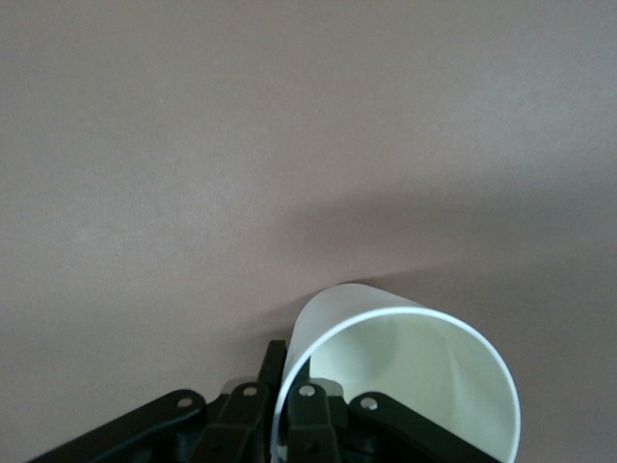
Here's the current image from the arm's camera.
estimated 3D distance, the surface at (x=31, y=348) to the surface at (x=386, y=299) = 19.0 centimetres
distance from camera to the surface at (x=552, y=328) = 19.1 centimetres
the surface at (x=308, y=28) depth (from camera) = 18.6 centimetres
